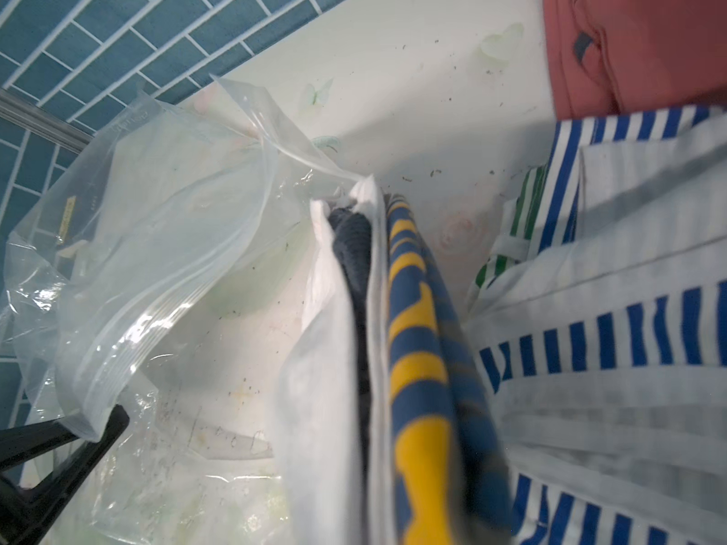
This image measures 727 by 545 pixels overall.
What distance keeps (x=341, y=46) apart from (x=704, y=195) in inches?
14.32

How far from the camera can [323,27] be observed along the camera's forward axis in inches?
15.19

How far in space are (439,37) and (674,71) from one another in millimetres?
189

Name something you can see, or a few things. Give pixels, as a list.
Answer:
- bag (141, 264)

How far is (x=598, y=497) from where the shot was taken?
111 mm

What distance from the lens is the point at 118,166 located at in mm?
566

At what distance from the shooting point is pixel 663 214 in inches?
4.46

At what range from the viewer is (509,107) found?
0.24 meters

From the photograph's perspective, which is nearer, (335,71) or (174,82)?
(335,71)

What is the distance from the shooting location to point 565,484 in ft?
0.38

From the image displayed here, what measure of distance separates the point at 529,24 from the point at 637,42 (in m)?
0.10

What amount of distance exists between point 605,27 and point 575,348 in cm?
20.1

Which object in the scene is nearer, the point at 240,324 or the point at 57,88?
the point at 240,324

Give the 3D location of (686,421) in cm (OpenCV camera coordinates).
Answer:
(11.2, 4.8, 10.2)

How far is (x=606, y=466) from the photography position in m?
0.11

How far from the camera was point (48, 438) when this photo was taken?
0.18 metres

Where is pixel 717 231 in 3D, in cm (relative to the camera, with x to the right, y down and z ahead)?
(12.4, -1.3, 10.5)

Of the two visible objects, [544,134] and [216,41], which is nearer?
[544,134]
